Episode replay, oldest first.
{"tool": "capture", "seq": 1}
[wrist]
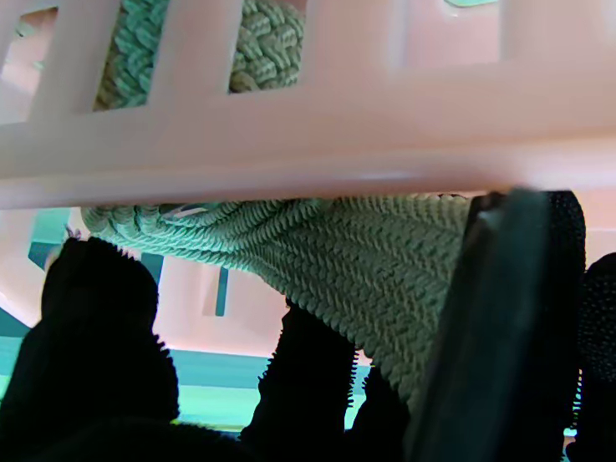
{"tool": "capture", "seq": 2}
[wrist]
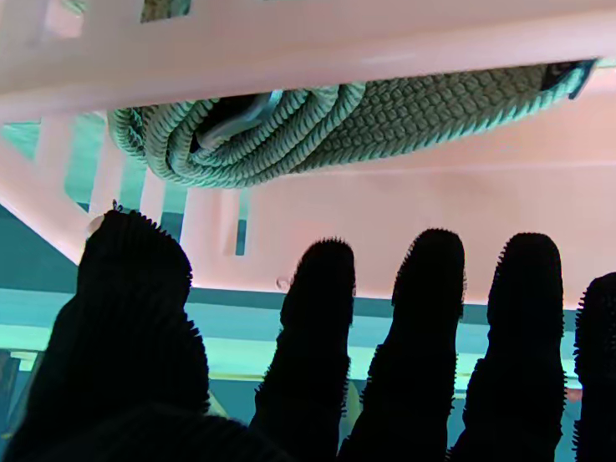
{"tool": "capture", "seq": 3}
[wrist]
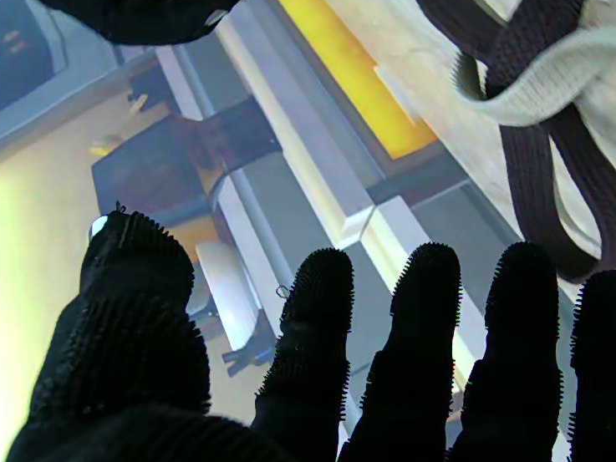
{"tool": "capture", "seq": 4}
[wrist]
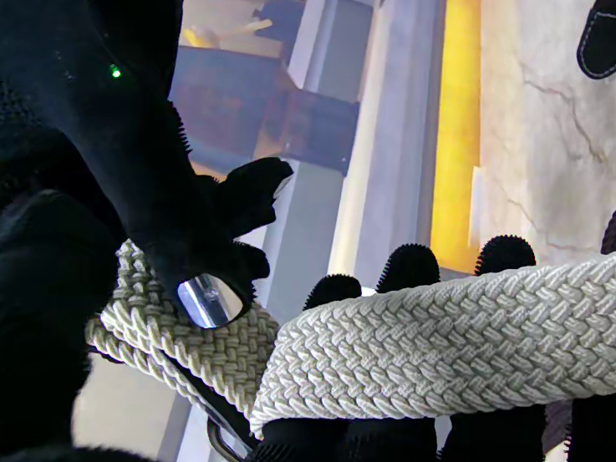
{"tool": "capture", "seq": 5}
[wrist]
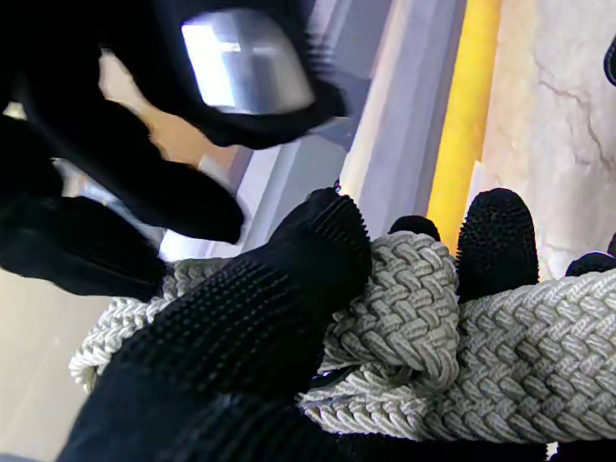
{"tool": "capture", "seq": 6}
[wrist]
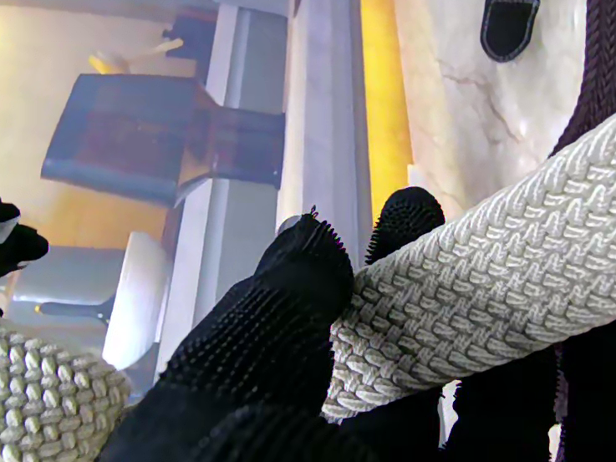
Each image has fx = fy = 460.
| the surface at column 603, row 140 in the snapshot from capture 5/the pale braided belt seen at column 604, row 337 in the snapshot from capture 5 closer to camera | The pale braided belt seen at column 604, row 337 in the snapshot from capture 5 |
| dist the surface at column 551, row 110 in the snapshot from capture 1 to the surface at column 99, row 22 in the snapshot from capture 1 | 6.7 centimeters |
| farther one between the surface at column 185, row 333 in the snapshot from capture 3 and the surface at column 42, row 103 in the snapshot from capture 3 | The surface at column 42, row 103 in the snapshot from capture 3 |
